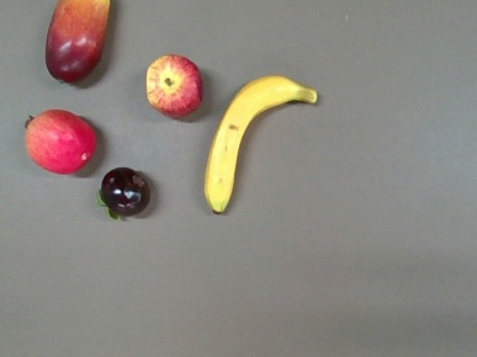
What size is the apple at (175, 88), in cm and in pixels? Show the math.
Physical span ~ 7.1 cm
Edge pixels: (175, 54), (175, 117)
Apparent span = 117 - 54 = 63 px
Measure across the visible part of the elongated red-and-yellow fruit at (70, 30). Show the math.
Physical span ~ 6.4 cm
Edge pixels: (50, 26), (105, 37)
Apparent span = sqrt((105 - 50)**2 + (37 - 26)**2) = 56 px
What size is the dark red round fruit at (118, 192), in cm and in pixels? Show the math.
Physical span ~ 5.9 cm
Edge pixels: (100, 192), (149, 192)
Apparent span = 149 - 100 = 49 px
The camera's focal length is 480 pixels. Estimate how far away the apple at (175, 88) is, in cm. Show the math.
Distance = focal length * physical span / apparent span = 480 * 7.1 / 63 = 54.1 cm
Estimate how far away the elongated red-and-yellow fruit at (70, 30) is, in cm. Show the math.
Distance = focal length * physical span / apparent span = 480 * 6.4 / 56 = 54.9 cm
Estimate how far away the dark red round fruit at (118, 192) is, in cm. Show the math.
Distance = focal length * physical span / apparent span = 480 * 5.9 / 49 = 57.8 cm
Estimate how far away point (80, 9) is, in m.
0.555
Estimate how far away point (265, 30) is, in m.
0.599
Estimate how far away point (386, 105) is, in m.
0.599
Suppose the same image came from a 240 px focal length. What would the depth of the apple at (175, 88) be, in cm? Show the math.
Distance = focal length * physical span / apparent span = 240 * 7.1 / 63 = 27.0 cm
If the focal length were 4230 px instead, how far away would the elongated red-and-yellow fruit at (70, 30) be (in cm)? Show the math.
Distance = focal length * physical span / apparent span = 4230 * 6.4 / 56 = 483.4 cm
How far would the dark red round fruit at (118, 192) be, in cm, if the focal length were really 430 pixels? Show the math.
Distance = focal length * physical span / apparent span = 430 * 5.9 / 49 = 51.8 cm
